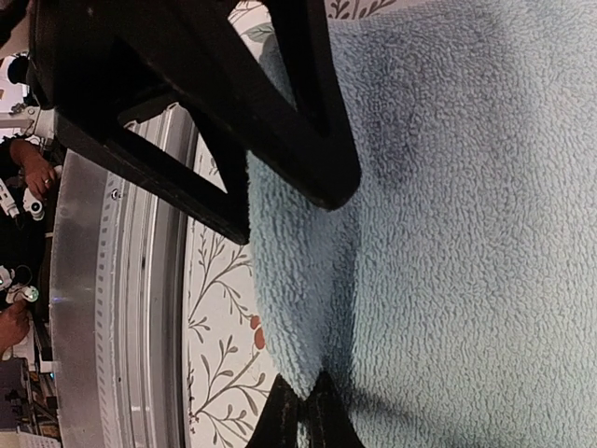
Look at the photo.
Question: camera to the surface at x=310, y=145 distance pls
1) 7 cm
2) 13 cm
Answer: 1

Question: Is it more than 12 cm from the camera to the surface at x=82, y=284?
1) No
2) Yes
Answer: 2

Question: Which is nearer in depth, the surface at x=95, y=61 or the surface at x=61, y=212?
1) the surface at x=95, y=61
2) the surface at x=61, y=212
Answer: 1

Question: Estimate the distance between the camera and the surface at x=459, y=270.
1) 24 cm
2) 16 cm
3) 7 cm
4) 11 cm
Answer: 3

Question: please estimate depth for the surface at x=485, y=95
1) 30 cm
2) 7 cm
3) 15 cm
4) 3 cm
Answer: 2

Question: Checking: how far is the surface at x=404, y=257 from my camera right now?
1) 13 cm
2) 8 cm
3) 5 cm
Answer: 2

